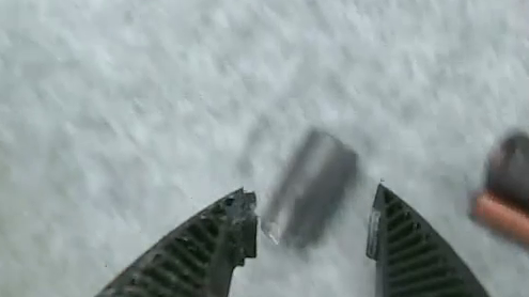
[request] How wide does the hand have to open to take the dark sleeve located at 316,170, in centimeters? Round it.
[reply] 2 cm.
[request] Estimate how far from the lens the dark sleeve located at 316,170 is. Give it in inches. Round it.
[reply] 6 in.
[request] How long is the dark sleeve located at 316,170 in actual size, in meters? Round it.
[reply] 0.04 m.
